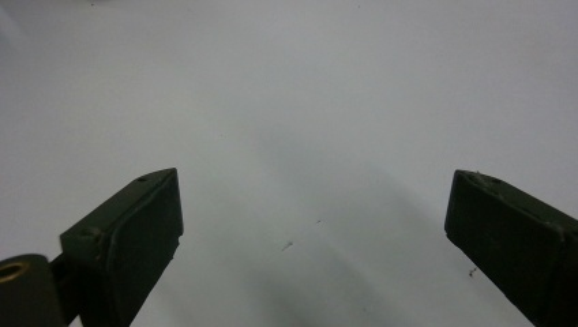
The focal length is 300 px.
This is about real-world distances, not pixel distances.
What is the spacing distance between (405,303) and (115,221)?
11.6 centimetres

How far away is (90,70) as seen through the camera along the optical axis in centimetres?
19.7

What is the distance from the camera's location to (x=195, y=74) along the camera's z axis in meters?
0.195

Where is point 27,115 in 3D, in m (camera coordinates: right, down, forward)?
(-0.157, -0.029, 0.177)

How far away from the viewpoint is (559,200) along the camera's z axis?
0.149m

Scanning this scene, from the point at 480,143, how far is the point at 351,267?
0.345 feet

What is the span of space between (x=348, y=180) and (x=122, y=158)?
123mm

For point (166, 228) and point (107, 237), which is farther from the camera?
point (166, 228)

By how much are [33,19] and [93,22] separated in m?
0.046

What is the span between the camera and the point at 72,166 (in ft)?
0.520

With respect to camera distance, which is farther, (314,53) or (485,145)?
(314,53)

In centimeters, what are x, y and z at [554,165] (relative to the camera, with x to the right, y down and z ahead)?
(14.4, 0.1, 15.9)

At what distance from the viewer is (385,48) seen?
0.209 metres

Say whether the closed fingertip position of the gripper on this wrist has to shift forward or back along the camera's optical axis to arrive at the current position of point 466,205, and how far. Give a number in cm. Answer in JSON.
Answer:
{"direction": "back", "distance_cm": 2.8}

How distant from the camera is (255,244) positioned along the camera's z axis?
137 millimetres

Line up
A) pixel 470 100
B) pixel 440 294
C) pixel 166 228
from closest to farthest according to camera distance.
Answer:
pixel 166 228 → pixel 440 294 → pixel 470 100

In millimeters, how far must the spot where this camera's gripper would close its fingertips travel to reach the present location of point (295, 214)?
38

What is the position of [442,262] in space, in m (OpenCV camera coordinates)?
(0.069, 0.045, 0.133)

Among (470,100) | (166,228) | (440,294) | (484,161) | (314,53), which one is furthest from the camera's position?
(314,53)

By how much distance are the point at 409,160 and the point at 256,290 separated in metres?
0.103

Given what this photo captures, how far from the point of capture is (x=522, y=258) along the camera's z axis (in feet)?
0.222

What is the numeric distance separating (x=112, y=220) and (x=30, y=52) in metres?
0.222

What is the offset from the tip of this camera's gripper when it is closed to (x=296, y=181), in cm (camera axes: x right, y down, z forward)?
(-0.5, 0.3, 4.2)

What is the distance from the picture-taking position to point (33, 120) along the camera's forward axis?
175 mm

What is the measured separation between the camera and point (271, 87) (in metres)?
0.189

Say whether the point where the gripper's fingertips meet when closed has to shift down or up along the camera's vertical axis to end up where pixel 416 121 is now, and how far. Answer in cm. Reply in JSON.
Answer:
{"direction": "up", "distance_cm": 3.1}
